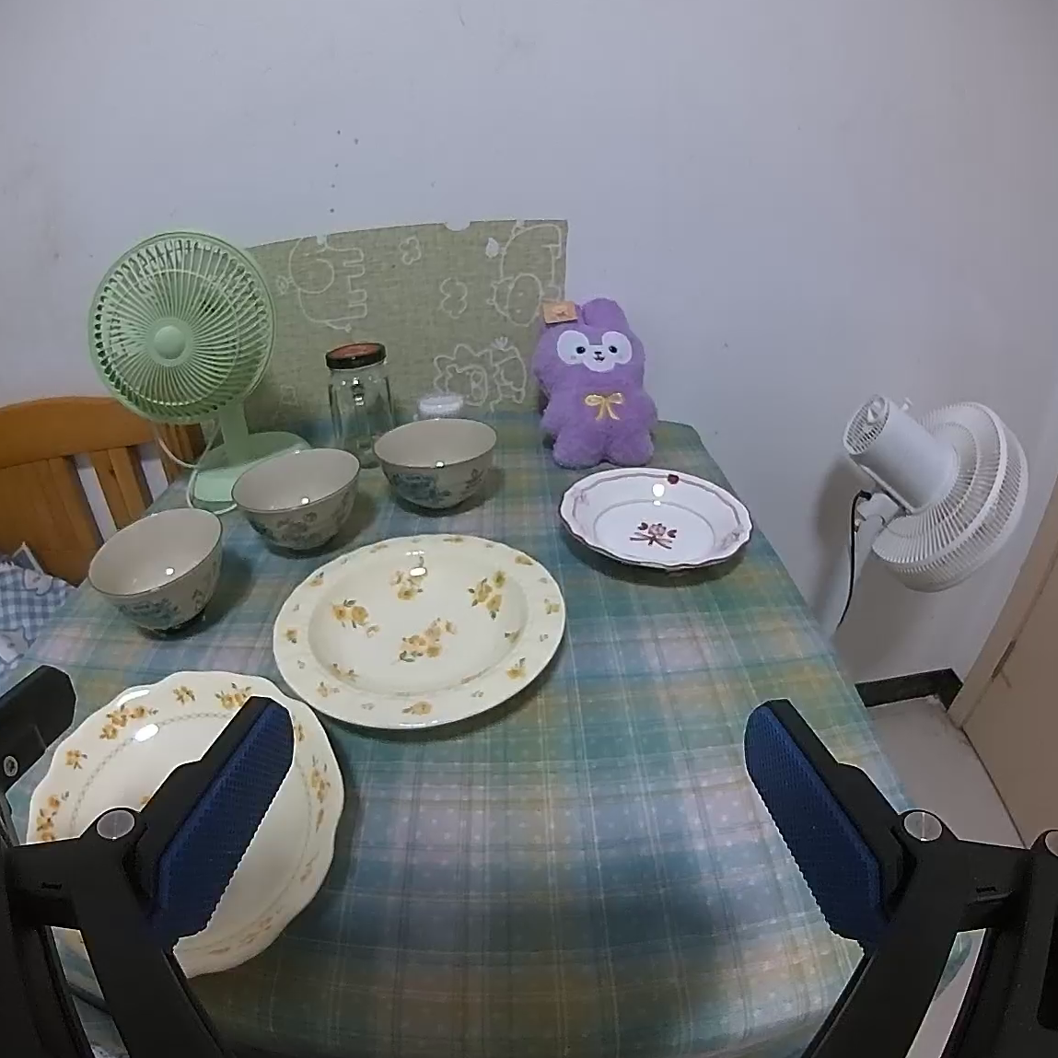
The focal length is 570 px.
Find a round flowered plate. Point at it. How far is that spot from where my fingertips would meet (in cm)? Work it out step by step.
Where the fingertips would meet: pixel (523, 698), depth ~ 12.9 cm
Round flowered plate: pixel (407, 633), depth ~ 41.3 cm
Forward = object depth - fingertip depth = 41.3 - 12.9 = 28.4 cm
Right of the fingertips ~ -8.4 cm
Down from the fingertips ~ 3.2 cm
Distance = sqrt(forward**2 + right**2 + down**2) = sqrt(28.4**2 + (-8.4)**2 + 3.2**2) = 29.8 cm
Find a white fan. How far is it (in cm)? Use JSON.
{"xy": [948, 471], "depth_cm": 59.8}
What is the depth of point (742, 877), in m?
0.25
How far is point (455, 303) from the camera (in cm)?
69.7
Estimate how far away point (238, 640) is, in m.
0.41
